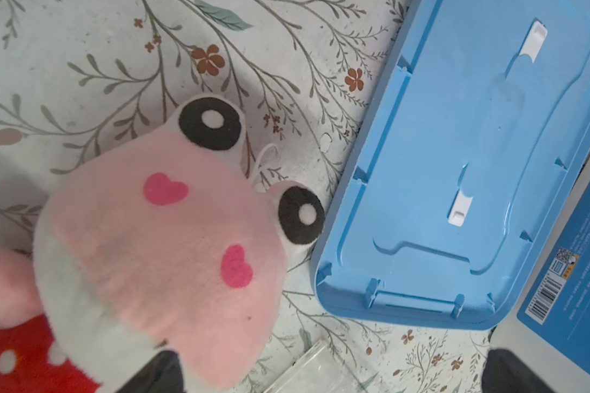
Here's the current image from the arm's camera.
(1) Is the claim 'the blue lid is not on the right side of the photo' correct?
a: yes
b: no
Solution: b
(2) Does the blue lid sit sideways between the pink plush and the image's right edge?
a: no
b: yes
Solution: b
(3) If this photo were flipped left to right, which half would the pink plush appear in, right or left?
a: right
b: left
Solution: a
